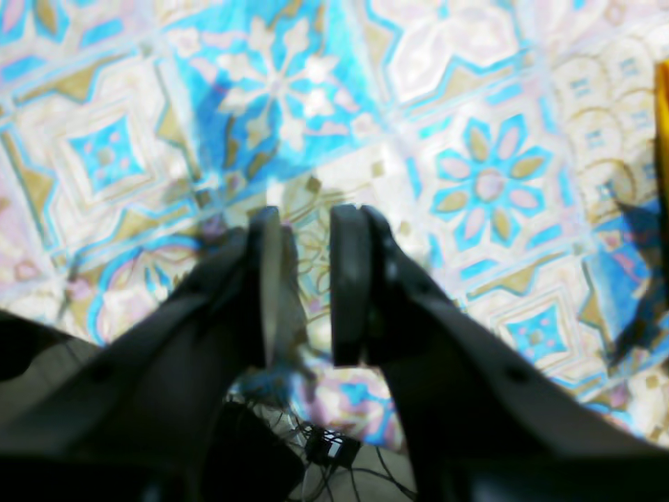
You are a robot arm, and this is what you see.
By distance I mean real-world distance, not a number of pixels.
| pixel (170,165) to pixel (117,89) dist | 1.7 inches. |
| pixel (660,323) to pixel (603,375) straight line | 1.7 inches. |
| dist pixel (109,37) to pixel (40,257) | 4.5 inches. |
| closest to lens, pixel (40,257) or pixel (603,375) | Pixel (40,257). |
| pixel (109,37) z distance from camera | 7.1 inches. |
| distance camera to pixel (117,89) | 7.2 inches. |
